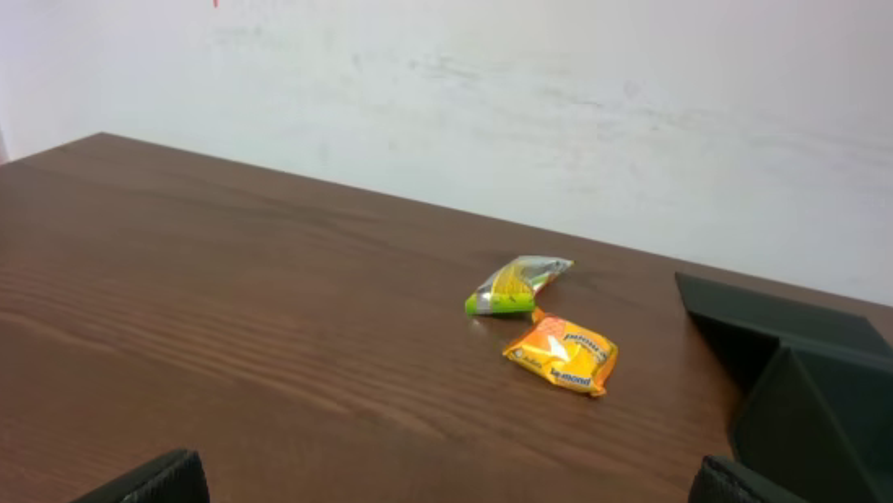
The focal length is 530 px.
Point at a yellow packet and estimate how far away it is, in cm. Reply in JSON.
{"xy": [565, 352], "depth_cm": 38.0}
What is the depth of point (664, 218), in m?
0.622
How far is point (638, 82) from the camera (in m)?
0.558
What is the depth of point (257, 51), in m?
0.623
